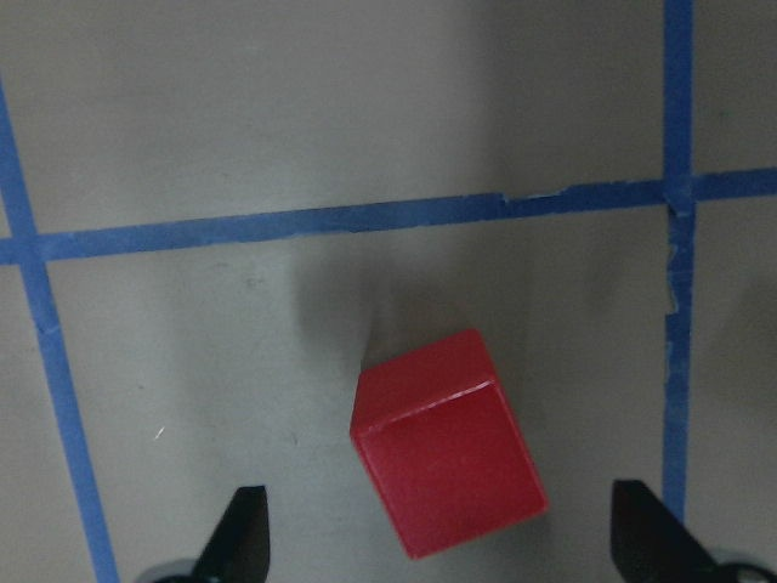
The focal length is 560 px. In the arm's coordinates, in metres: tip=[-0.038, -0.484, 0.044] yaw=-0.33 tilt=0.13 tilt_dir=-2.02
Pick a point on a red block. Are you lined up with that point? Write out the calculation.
Red block: pixel (435, 436)
Spot straight below the gripper: (433, 477)
Gap right in the image ~ 0.000 m
Gap up in the image ~ 0.013 m
Image right, in the arm's axes = (cos(yaw), sin(yaw)) = (cos(-0.33), sin(-0.33)) = (0.946, -0.324)
Image up, in the arm's axes = (-sin(yaw), cos(yaw)) = (0.324, 0.946)
Move = gap right * image right + gap up * image up = 0.000 * (0.946, -0.324) + 0.013 * (0.324, 0.946) = (0.004, 0.012) m
New position = tip + move = (-0.038, -0.484) + (0.004, 0.012) = (-0.034, -0.472) m
Distance to move = sqrt(0.004**2 + 0.012**2) = 0.013 m
Lined up (within 0.02 m)? 0.013 < 0.02, so yes
